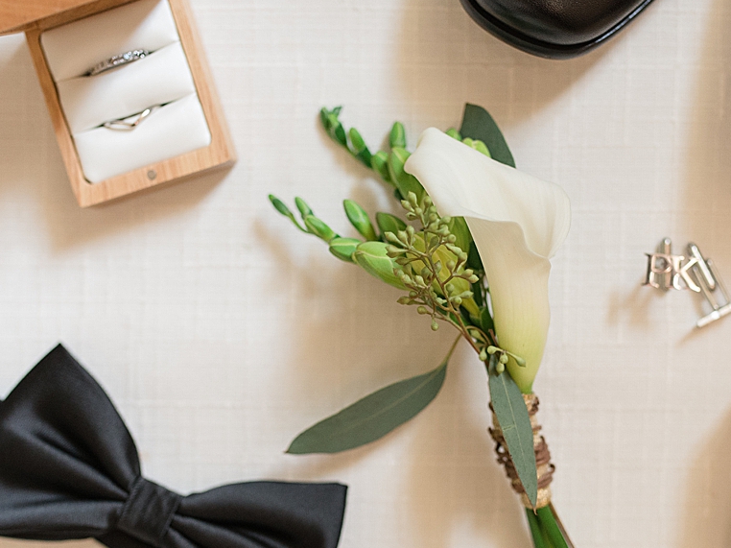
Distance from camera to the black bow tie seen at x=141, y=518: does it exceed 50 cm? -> no
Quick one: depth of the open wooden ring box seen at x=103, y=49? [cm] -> 26.7 cm
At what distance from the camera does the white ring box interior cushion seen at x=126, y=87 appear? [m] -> 0.268 m
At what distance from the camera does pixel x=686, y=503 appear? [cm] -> 28.9 cm
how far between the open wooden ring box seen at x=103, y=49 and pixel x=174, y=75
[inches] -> 0.8 in
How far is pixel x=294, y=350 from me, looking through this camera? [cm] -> 28.9 cm
